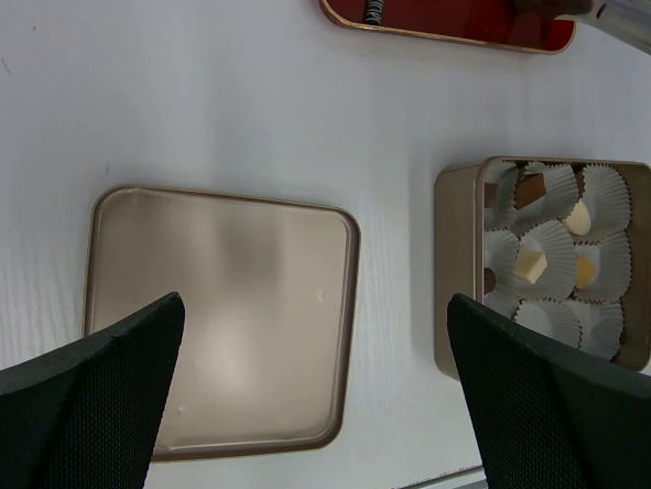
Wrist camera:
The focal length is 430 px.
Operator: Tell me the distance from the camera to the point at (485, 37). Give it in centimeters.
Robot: 37.0
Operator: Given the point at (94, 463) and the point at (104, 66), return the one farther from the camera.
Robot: point at (104, 66)
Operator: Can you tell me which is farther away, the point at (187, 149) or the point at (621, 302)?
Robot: point at (621, 302)
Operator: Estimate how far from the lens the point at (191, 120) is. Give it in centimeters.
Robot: 29.8
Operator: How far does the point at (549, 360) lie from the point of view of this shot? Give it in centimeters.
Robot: 8.8
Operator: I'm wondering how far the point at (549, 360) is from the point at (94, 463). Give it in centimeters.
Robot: 9.8
